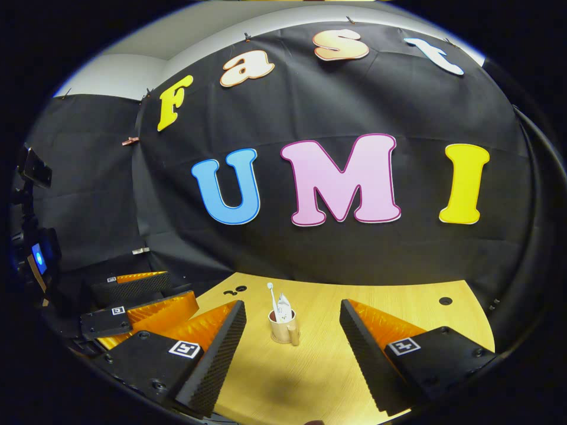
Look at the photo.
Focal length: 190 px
[request] Which of the surface at (365, 205) and the surface at (305, 290) is at the front, depth-wise?
a: the surface at (365, 205)
b: the surface at (305, 290)
[reply] a
[request] What's the z-distance of the surface at (165, 148) from the camera?
a: 75.9 cm
b: 41.1 cm
[reply] a
[request] Which would the camera see as farther away: the surface at (289, 132) or the surface at (370, 113)?
a: the surface at (370, 113)
b: the surface at (289, 132)
[reply] b
[request] Is the surface at (282, 139) in excess of 90 cm from the lens?
a: No
b: Yes
[reply] a
[request] How far is the surface at (162, 209) from me, looking through this camera?
a: 135.3 cm
b: 89.1 cm
[reply] b
